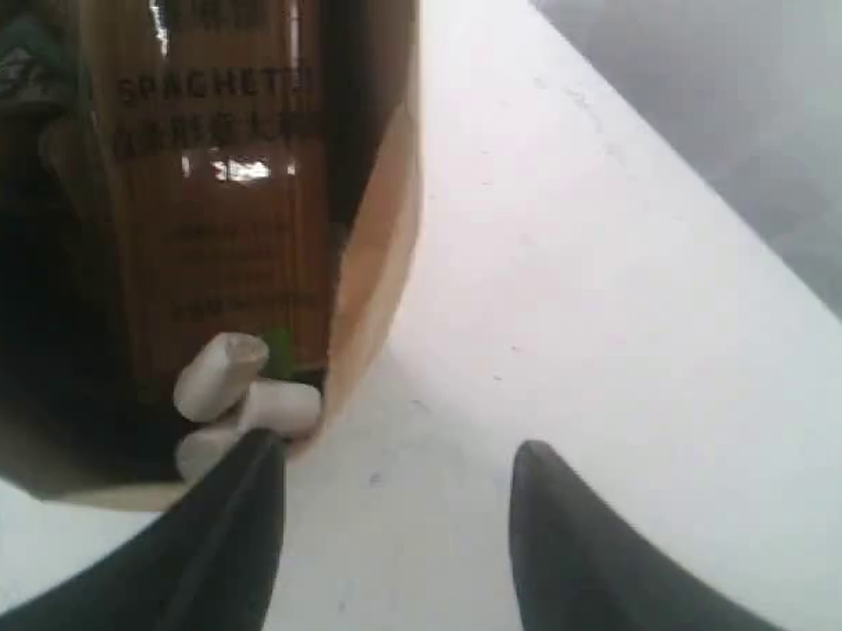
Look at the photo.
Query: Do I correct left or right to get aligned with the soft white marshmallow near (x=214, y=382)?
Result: left
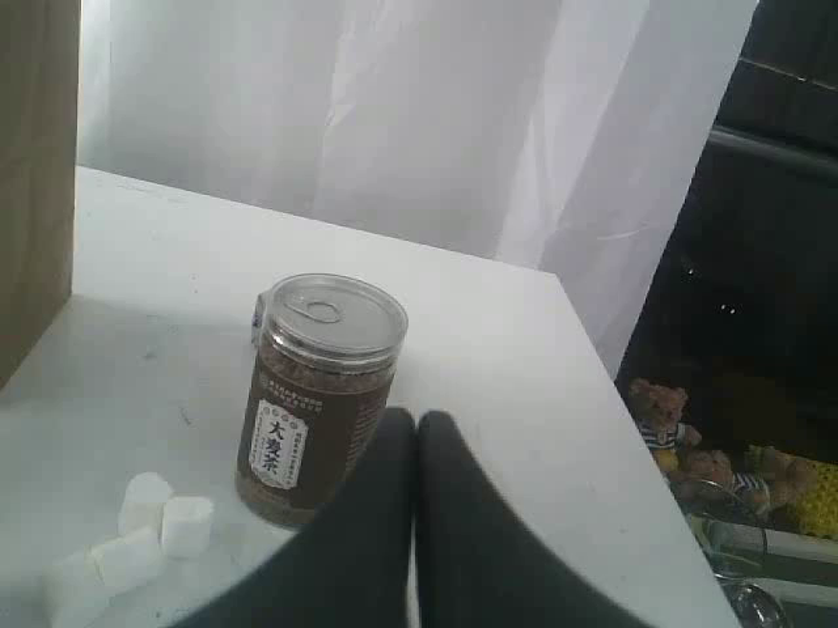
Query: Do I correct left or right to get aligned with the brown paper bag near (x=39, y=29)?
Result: left
